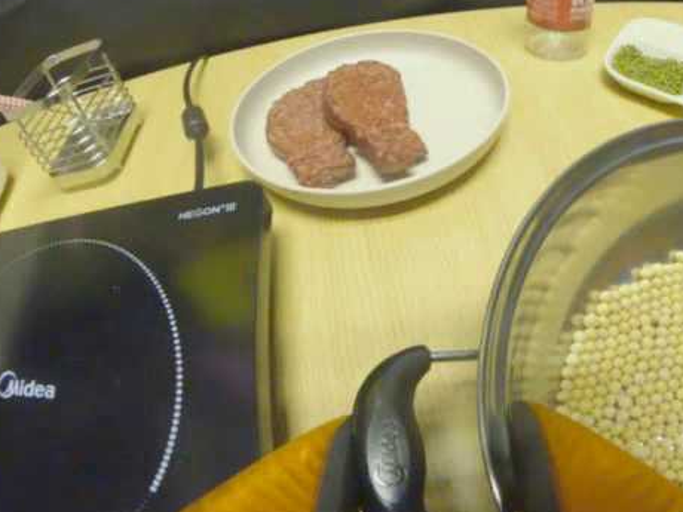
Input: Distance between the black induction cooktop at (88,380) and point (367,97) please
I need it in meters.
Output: around 0.280 m
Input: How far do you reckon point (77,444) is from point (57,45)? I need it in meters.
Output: around 0.509 m
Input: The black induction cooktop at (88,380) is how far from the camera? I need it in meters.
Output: around 0.199 m
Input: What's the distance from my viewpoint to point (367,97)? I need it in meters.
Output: around 0.331 m
